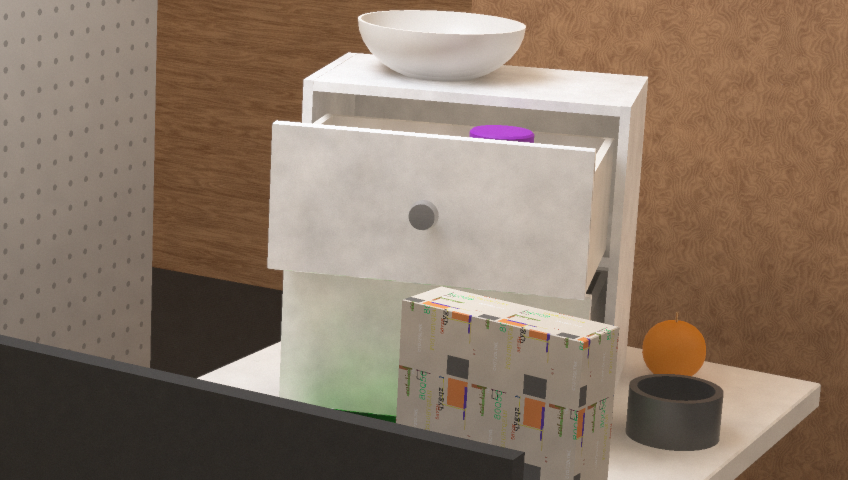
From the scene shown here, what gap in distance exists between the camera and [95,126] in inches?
94.98

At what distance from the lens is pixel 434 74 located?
79.60 inches

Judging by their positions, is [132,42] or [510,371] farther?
[132,42]

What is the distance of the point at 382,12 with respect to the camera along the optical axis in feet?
6.950

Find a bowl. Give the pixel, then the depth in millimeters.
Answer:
(440, 48), 1990 millimeters

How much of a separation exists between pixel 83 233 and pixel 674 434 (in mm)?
840

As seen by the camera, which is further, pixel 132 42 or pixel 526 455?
pixel 132 42

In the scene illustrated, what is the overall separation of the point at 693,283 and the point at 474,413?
867mm

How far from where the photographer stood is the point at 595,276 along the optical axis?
2.087 m

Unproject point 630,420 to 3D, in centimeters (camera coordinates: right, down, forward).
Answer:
(20.0, 17.5, 195.6)

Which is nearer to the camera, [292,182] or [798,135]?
[292,182]

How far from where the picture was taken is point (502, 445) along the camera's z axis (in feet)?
5.357

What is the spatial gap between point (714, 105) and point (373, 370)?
667 millimetres

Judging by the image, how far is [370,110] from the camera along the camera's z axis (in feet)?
7.231

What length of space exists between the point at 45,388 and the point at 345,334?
40.4 cm

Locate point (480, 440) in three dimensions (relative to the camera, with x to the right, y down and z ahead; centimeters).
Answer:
(4.6, 16.3, 164.5)

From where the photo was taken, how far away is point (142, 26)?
2466 millimetres

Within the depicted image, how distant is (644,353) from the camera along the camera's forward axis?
7.014 feet
